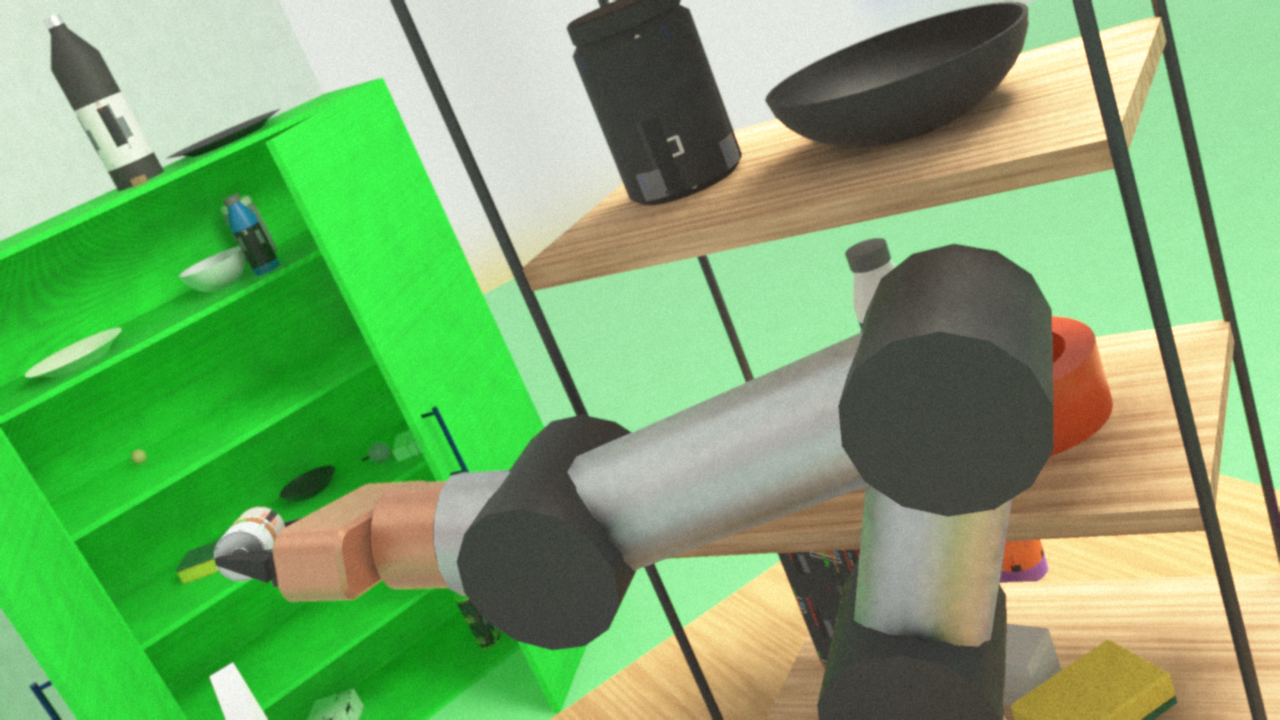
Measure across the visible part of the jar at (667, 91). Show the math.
True size ≈ 7.9 cm
Endpoints: (598, 119), (712, 74)
Size in pixels = √((712 − 598)² + (119 − 74)²) = 123 px
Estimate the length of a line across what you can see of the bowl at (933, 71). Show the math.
True size ≈ 14.2 cm
Endpoints: (784, 125), (1024, 39)
Size in pixels = √((1024 − 784)² + (125 − 39)²) = 255 px
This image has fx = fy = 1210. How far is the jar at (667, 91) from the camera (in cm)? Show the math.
Depth = focal length × true size / size in pixels = 1210 × 7.9 / 123 = 77.7 cm
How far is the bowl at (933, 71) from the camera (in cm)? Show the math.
Depth = focal length × true size / size in pixels = 1210 × 14.2 / 255 = 67.4 cm
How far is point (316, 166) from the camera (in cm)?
200.8
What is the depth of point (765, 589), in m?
1.173
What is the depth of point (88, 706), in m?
1.715
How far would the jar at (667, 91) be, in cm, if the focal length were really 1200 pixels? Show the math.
Depth = focal length × true size / size in pixels = 1200 × 7.9 / 123 = 77.1 cm
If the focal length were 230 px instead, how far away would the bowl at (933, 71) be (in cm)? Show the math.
Depth = focal length × true size / size in pixels = 230 × 14.2 / 255 = 12.8 cm
